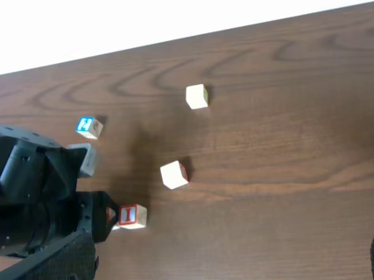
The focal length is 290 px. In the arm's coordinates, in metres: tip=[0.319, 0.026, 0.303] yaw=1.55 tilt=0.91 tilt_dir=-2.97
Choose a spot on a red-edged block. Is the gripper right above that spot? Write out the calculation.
Red-edged block: pixel (133, 216)
Where the gripper would land: (287, 278)
Error right in the image: about -0.214 m
Error up in the image: about 0.082 m
Image right, in the arm's axes = (cos(yaw), sin(yaw)) = (cos(1.55), sin(1.55)) = (0.021, 1.000)
Image up, in the arm's axes = (-sin(yaw), cos(yaw)) = (-1.000, 0.021)
Move = error right * image right + error up * image up = -0.214 * (0.021, 1.000) + 0.082 * (-1.000, 0.021) = (-0.086, -0.212) m
New position = tip + move = (0.319, 0.026) + (-0.086, -0.212) = (0.233, -0.186) m
Distance to move = sqrt((-0.086)^2 + (-0.212)^2) = 0.229 m
Lined up (within 0.02 m)? 0.229 >= 0.02, so no
